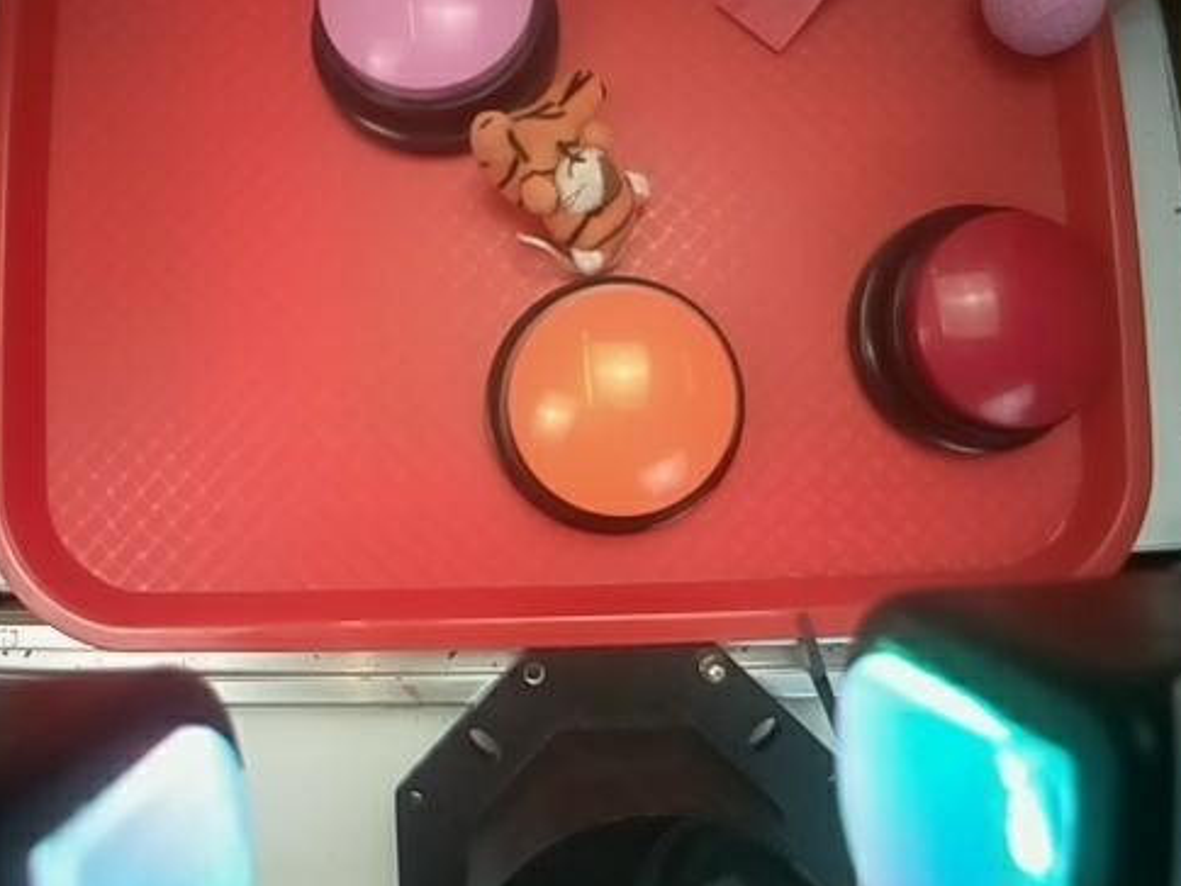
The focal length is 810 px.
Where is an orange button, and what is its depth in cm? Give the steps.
Pixel: (619, 405)
Edges: (490, 406), (741, 406)
Apparent size = 741 - 490 = 251 px
True size ≈ 7.9 cm
Distance = focal length · true size / apparent size = 810 · 7.9 / 251 = 25.5 cm
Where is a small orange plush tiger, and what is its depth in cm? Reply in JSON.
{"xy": [541, 154], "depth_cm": 25.4}
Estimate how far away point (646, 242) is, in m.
0.28
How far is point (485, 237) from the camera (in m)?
0.28
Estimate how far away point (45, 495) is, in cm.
27.0
